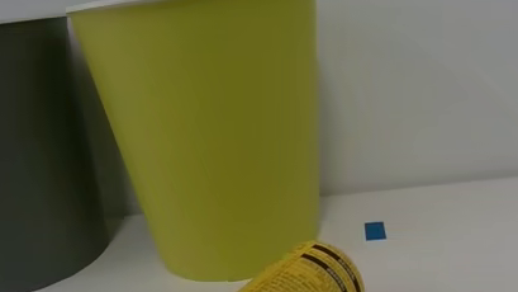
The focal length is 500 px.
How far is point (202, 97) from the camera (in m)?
0.35
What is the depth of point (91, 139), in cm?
53.7
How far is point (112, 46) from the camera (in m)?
0.34
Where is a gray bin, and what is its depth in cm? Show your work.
Pixel: (37, 158)
Edges: (46, 19), (46, 285)
Apparent size = 285 - 19 = 266 px
Real size ~ 23.5 cm
Depth = focal length * real size / apparent size = 500 * 23.5 / 266 = 44.2 cm
